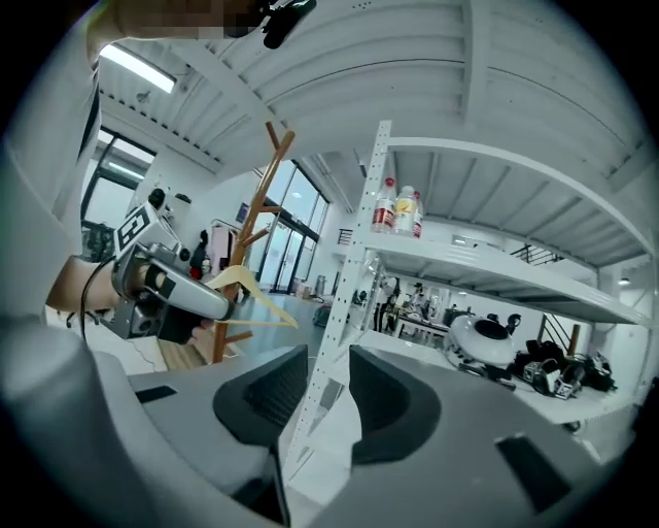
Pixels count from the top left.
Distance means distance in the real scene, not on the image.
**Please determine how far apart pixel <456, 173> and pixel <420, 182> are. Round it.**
approx. 0.17 m

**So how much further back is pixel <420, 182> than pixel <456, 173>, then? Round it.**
approx. 0.14 m

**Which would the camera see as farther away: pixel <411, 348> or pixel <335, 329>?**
pixel <411, 348>

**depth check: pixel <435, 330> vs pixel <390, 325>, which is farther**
pixel <390, 325>

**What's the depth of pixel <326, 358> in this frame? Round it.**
approx. 0.42 m

